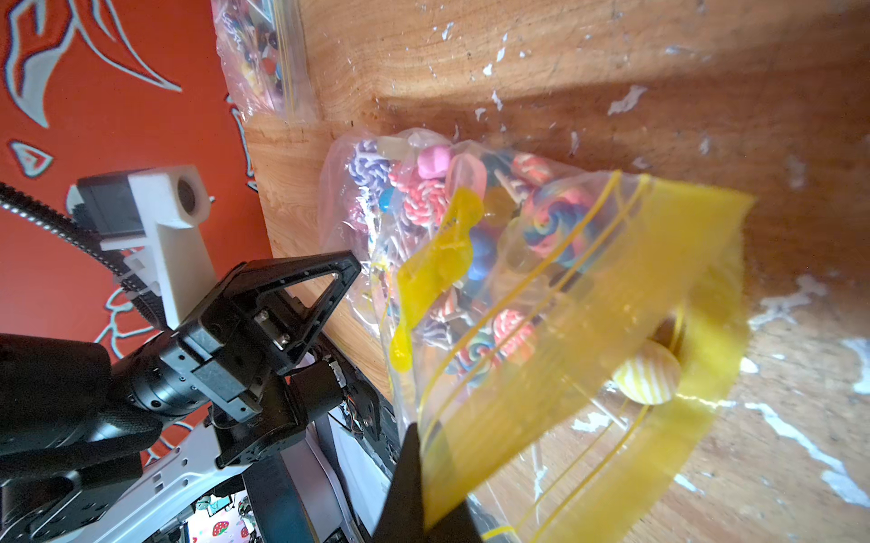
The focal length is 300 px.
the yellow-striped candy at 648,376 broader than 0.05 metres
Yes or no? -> No
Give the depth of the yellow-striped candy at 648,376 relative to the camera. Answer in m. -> 0.101
